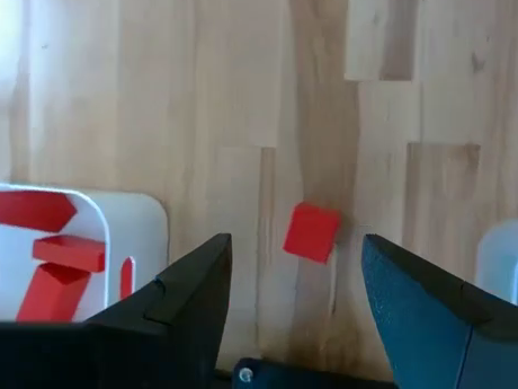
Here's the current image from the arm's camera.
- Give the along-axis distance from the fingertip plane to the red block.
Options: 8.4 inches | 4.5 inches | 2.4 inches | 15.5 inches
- 4.5 inches
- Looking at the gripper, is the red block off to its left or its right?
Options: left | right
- right
